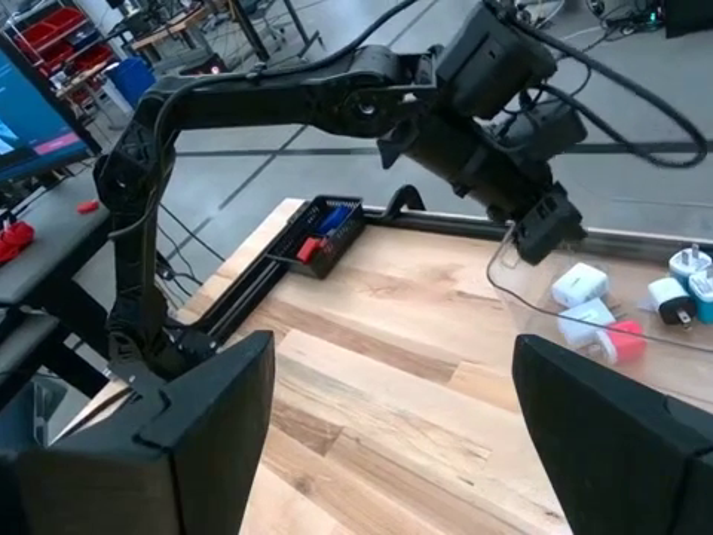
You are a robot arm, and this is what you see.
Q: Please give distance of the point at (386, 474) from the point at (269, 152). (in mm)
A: about 3527 millimeters
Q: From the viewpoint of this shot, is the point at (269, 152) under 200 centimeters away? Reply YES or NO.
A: NO
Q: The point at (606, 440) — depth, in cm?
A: about 7.5 centimeters
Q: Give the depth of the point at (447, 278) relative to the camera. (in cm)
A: about 66.0 centimeters
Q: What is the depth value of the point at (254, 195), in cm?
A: about 329.2 centimeters
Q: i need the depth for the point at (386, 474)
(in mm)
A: about 496 millimeters
